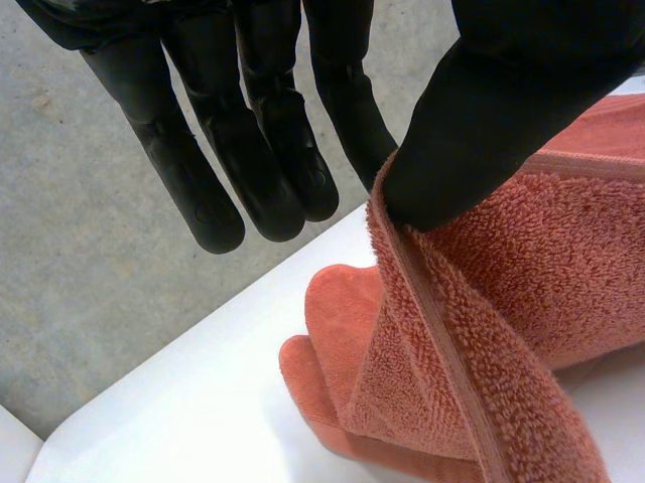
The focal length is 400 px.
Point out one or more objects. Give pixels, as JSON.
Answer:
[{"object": "towel", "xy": [504, 303]}]

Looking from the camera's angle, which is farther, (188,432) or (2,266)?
(2,266)

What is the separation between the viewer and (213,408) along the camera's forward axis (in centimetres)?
42.4

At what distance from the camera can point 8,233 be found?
574 mm

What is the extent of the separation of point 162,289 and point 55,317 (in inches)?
6.35

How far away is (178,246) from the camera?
0.663 m

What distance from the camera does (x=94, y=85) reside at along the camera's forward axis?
58.3 centimetres

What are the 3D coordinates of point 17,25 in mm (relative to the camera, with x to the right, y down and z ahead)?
(-419, -301, 539)

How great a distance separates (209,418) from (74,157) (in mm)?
440

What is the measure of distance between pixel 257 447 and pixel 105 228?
0.450 metres

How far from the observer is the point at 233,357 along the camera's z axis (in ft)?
1.639

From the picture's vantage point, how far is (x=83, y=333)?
2.068 ft

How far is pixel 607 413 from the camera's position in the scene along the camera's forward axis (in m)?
0.218

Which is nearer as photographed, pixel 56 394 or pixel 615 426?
pixel 615 426

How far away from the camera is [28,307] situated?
1.961 feet

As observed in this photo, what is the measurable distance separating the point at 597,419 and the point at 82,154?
0.678 metres

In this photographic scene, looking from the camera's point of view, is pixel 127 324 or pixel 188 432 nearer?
pixel 188 432

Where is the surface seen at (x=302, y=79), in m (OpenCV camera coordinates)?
(-0.036, -0.290, 0.693)
